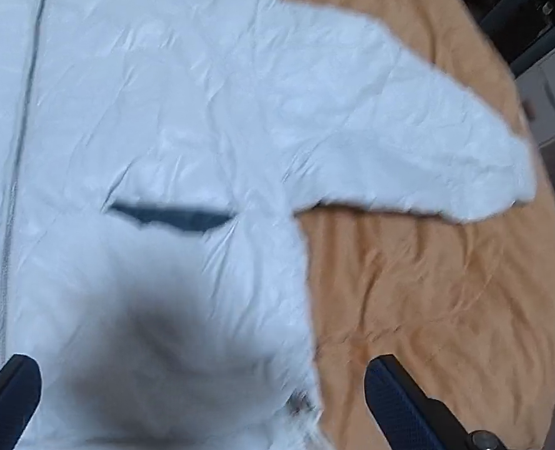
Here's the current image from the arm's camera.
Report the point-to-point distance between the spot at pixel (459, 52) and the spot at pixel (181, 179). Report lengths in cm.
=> Straight line: 54.6 centimetres.
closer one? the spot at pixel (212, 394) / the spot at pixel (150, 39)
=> The spot at pixel (212, 394), I think.
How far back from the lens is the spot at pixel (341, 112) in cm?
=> It's 43.3 centimetres away.
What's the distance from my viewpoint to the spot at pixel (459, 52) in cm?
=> Roughly 58.5 centimetres.
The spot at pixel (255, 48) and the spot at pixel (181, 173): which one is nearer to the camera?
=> Looks like the spot at pixel (181, 173).
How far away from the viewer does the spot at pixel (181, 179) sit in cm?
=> It's roughly 35.2 centimetres from the lens.
